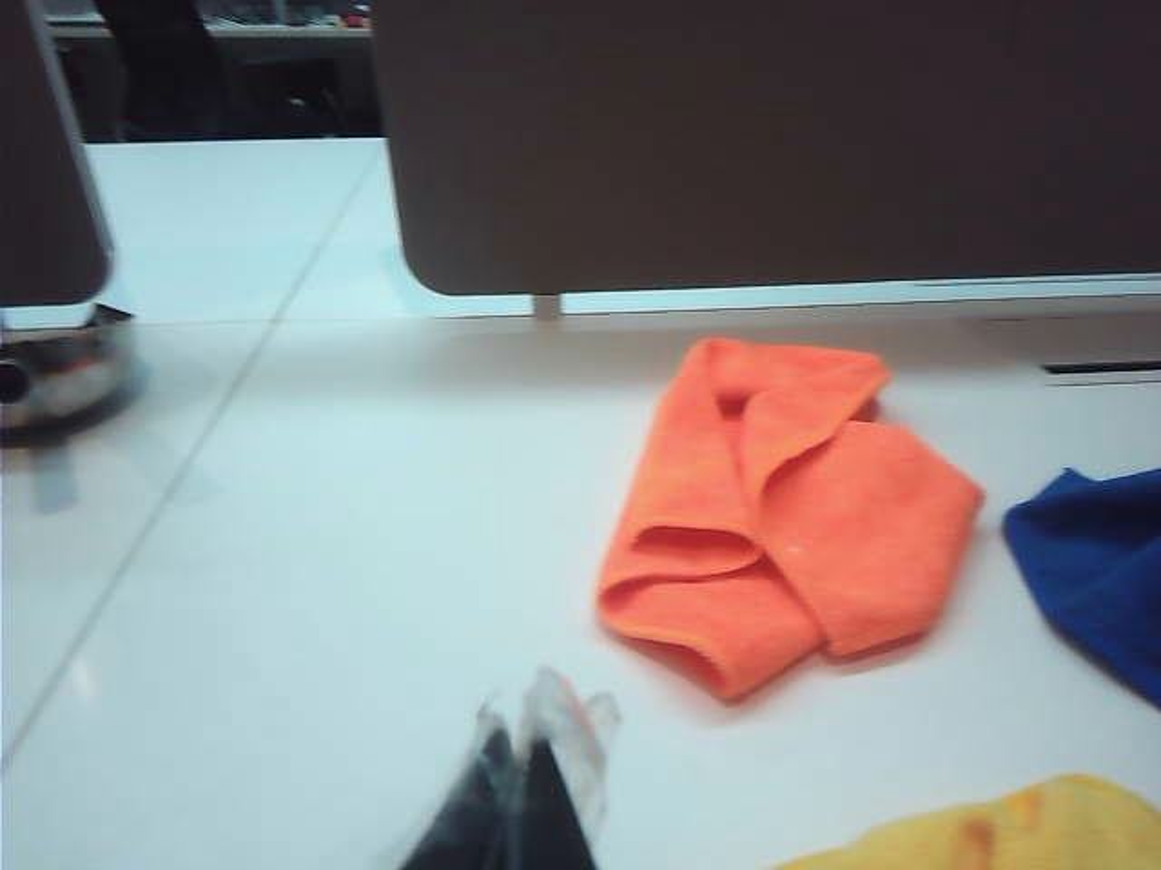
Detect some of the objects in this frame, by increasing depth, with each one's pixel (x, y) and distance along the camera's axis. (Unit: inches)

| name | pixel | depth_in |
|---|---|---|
| orange cloth | [766, 524] | 14.3 |
| blue cloth | [1087, 551] | 14.4 |

